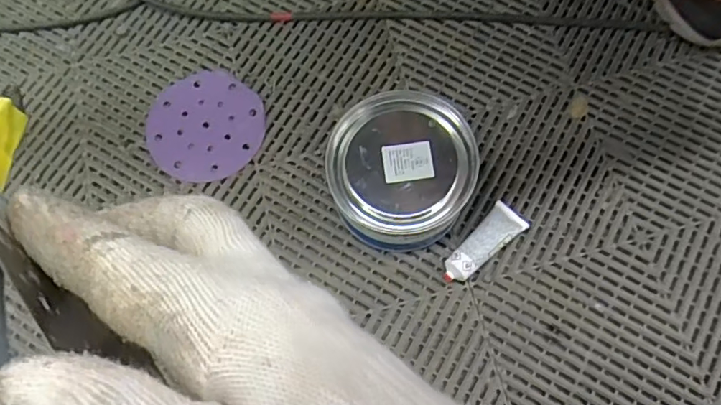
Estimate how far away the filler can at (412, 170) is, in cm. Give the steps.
Endpoints: (402, 90), (402, 251)
Physical size: about 17.3 cm
Size in pixels = 251 - 90 = 161 px
Focal length: about 560 px
Distance from the camera = focal length * physical size / size in pixels = 560 * 17.3 / 161 = 60.2 cm
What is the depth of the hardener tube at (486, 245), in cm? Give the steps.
Endpoints: (511, 209), (449, 280)
Physical size: about 10.5 cm
Size in pixels = sqrt((511 - 449)^2 + (280 - 209)^2) = 94 px
Distance from the camera = focal length * physical size / size in pixels = 560 * 10.5 / 94 = 62.6 cm
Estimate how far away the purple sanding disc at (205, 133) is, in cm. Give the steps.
Endpoints: (145, 125), (265, 125)
Physical size: about 14.5 cm
Size in pixels = 265 - 145 = 120 px
Distance from the camera = focal length * physical size / size in pixels = 560 * 14.5 / 120 = 67.7 cm
